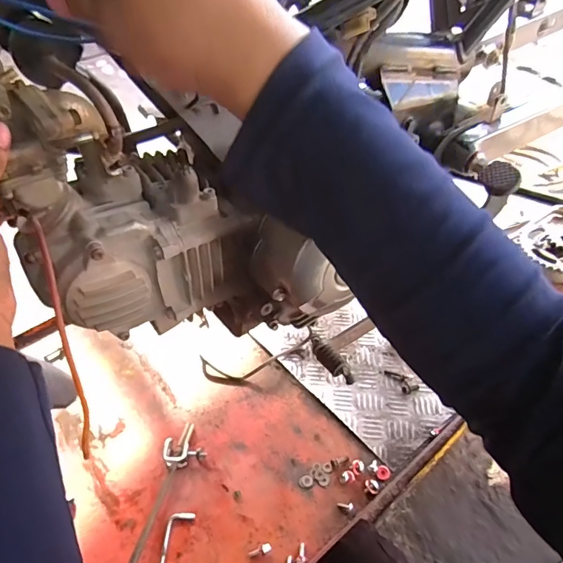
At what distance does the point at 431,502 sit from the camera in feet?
2.93

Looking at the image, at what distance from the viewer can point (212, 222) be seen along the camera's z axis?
1.231 feet

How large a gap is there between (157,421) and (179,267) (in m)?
0.34

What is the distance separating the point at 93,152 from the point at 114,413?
0.44 metres

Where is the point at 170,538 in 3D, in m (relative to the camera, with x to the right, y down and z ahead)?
(-0.140, 0.324, 0.501)

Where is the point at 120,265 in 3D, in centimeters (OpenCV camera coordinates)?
(-12.8, -1.1, 34.5)

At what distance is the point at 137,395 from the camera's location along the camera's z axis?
0.65 m

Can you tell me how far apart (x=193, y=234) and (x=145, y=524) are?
39.0 centimetres

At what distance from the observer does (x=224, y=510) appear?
0.53m

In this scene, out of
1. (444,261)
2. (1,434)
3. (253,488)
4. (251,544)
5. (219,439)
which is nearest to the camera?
(444,261)

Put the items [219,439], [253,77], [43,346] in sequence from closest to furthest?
[253,77] → [219,439] → [43,346]

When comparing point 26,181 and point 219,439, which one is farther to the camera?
point 219,439

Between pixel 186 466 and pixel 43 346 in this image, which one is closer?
pixel 186 466

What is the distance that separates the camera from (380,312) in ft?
0.82

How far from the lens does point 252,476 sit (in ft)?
1.82

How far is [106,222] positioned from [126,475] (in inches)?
15.42

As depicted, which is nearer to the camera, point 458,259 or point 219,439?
point 458,259

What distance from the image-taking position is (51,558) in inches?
9.14

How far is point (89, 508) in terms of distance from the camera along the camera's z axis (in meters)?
0.53

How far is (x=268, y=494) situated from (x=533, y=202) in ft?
2.71

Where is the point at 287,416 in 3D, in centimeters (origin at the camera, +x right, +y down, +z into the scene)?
(1.0, 20.6, 62.4)

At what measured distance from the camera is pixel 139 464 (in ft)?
1.89

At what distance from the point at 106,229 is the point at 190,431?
1.196 ft
